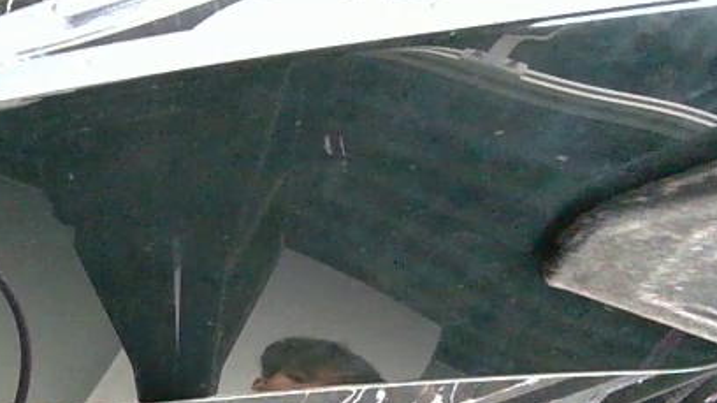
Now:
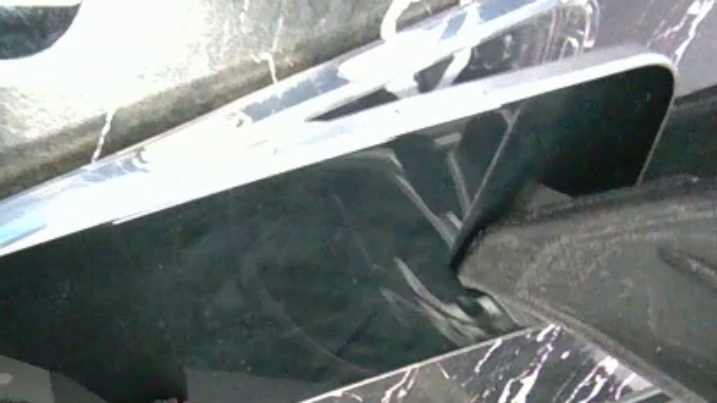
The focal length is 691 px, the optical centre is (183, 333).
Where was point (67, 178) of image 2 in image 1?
out of view
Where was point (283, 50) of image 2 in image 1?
out of view
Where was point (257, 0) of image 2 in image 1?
out of view
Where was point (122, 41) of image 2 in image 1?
out of view
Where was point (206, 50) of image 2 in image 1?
out of view
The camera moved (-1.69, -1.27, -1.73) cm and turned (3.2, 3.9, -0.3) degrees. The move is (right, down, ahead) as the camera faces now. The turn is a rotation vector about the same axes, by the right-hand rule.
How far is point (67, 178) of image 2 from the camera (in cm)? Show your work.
Match in image 1: out of view, so can't triangulate
Depth by eye ≈ 11.6 cm
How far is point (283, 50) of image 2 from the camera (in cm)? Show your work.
Match in image 1: out of view, so can't triangulate
Depth by eye ≈ 12.2 cm
